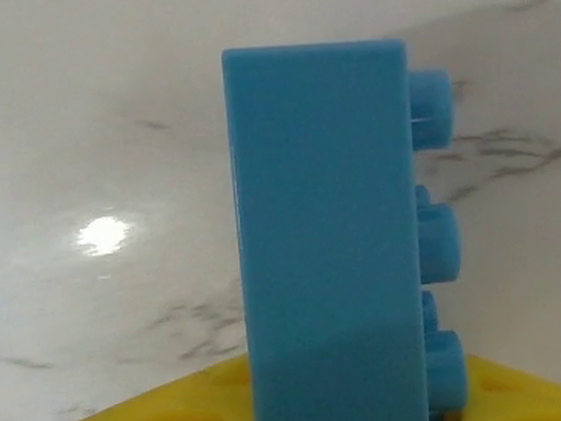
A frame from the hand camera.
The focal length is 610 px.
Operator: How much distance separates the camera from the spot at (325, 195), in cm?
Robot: 6.5
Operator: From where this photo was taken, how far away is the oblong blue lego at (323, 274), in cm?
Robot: 6.7
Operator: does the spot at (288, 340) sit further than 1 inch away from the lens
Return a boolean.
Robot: true
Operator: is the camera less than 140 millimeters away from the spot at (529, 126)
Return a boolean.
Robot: true
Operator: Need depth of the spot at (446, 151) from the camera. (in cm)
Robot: 9.9
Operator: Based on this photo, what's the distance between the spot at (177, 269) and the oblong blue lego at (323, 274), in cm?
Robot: 5.5
